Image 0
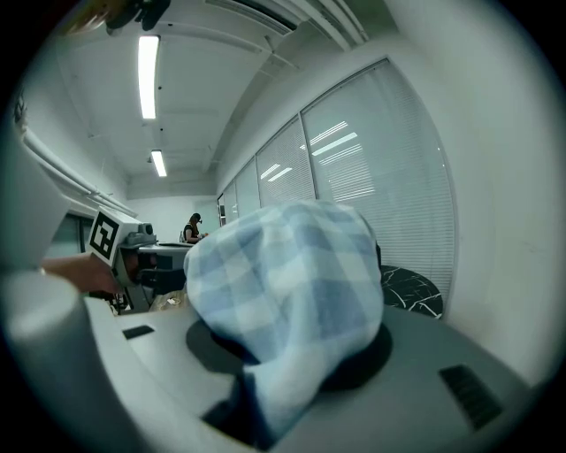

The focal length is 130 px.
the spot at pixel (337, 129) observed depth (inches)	40.0
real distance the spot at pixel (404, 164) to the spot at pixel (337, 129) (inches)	25.8
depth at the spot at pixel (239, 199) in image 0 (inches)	110.0
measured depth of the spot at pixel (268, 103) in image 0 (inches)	66.2
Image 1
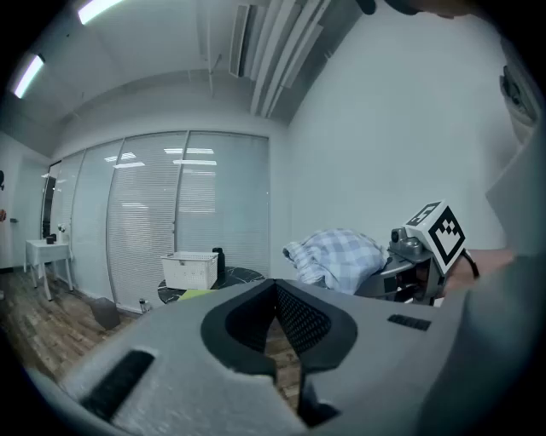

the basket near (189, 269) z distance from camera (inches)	27.0
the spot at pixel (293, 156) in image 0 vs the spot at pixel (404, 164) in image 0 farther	spot at pixel (293, 156) in image 0
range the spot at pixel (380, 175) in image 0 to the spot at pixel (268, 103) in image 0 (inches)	79.7
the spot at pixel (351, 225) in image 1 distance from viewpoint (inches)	28.0
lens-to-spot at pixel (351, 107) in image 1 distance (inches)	25.6
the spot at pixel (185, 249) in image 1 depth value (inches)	49.3
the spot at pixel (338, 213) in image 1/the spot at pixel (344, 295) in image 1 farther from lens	spot at pixel (338, 213) in image 1
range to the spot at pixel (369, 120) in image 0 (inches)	31.2
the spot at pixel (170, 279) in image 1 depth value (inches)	26.2
